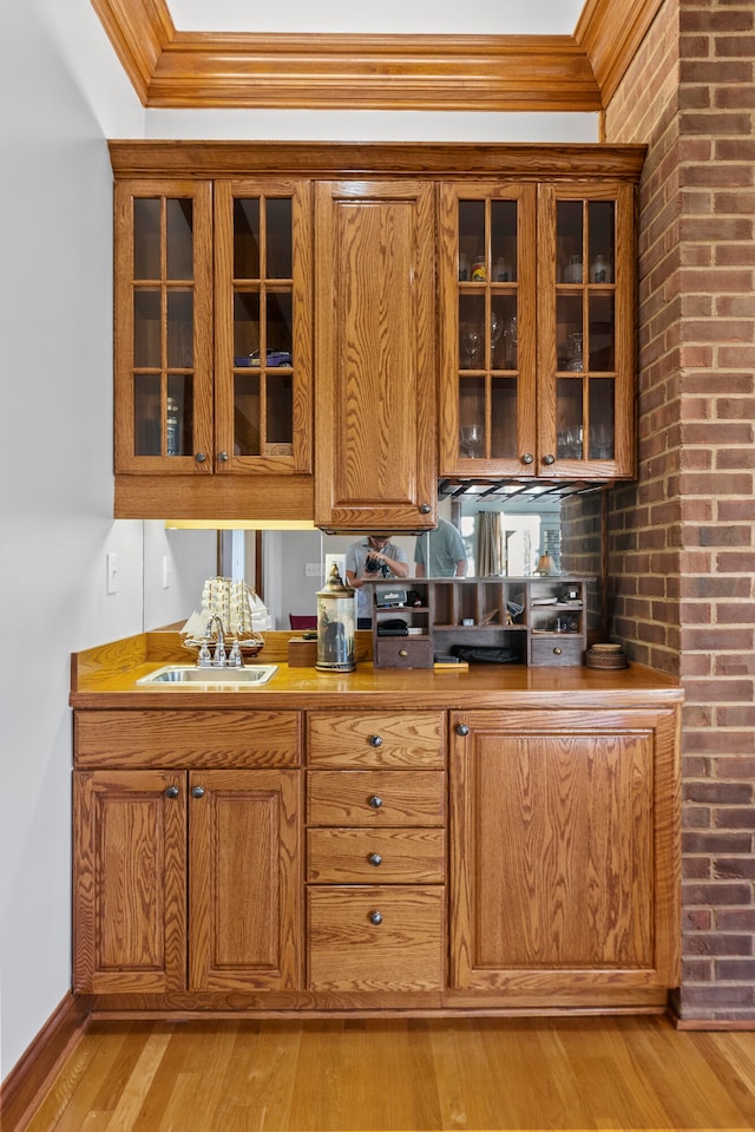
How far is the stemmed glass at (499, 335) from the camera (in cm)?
235.0
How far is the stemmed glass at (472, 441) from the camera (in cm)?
235.0
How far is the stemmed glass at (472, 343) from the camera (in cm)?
234.4
